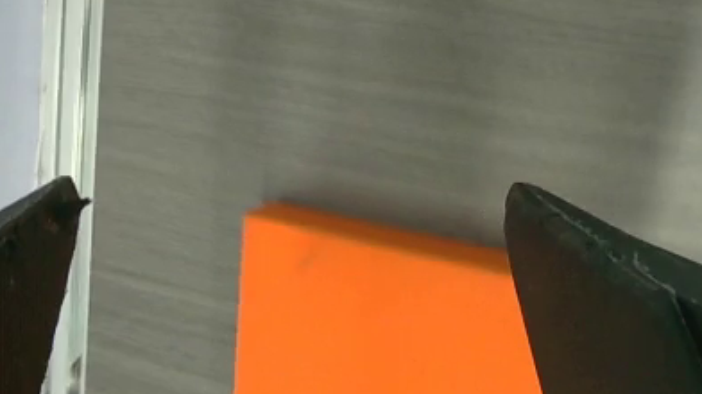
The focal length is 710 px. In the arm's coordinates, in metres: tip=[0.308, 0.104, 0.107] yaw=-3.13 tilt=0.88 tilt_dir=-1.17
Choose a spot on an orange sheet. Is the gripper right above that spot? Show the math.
Orange sheet: at (394, 375)
Spot straight below the gripper: (416, 141)
Error right in the picture ≈ -0.001 m
Error up in the picture ≈ -0.073 m
Picture right, in the arm's axes = (cos(yaw), sin(yaw)) = (cos(-3.13), sin(-3.13)) = (-1.000, -0.012)
Picture up, in the arm's axes = (-sin(yaw), cos(yaw)) = (0.012, -1.000)
Move = error right × picture right + error up × picture up = -0.001 × (-1.000, -0.012) + (-0.073) × (0.012, -1.000) = (0.000, 0.073) m
Goal = tip + move = (0.308, 0.104) + (0.000, 0.073) = (0.308, 0.177) m
Distance to move = √(0.000² + 0.073²) = 0.073 m
Lined up (within 0.02 m)? 0.073 ≥ 0.02, so no
